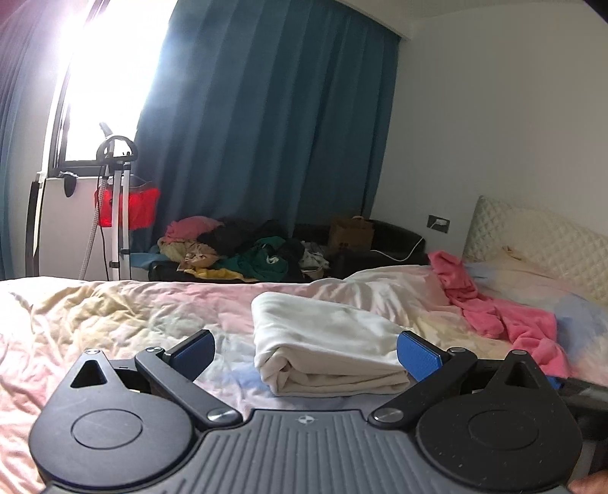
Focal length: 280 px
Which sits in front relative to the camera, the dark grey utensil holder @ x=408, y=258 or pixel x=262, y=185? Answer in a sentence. This photo doesn't show any dark grey utensil holder.
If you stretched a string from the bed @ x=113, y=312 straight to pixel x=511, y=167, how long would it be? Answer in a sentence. The distance is about 1830 mm.
